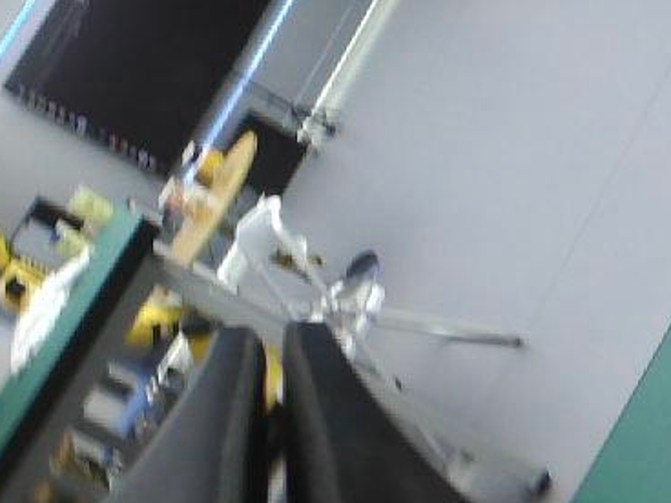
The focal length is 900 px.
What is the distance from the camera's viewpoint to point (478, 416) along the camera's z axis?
9.562 feet

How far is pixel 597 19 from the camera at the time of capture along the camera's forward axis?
11.558ft

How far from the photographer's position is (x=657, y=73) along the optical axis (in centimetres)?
296.7

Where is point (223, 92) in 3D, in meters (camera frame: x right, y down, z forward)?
(-0.760, -1.084, 6.025)

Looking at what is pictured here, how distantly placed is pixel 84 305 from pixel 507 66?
8.790 feet

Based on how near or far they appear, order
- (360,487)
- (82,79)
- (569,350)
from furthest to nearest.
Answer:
1. (82,79)
2. (569,350)
3. (360,487)

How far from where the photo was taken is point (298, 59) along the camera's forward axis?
239.33 inches

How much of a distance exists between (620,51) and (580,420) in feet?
4.641

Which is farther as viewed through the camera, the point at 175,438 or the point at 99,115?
the point at 99,115

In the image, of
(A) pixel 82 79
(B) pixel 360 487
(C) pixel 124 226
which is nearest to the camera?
(B) pixel 360 487

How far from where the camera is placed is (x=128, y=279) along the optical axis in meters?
1.880

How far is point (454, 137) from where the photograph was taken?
13.808ft

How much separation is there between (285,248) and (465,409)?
2.540 feet

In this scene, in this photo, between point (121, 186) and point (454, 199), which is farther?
point (121, 186)

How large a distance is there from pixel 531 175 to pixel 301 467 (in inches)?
132.59

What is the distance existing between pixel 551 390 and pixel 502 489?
30.3 centimetres

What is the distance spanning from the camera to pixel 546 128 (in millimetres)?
3453

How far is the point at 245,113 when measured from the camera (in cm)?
610.2

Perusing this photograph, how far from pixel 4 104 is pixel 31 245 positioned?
3232 millimetres

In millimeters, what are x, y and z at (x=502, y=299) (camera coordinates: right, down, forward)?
(557, 157, 3135)

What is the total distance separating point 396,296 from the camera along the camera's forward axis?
3.905 meters

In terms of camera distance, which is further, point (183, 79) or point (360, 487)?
point (183, 79)

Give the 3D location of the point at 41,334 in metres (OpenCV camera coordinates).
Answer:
(-0.813, 0.230, 2.479)
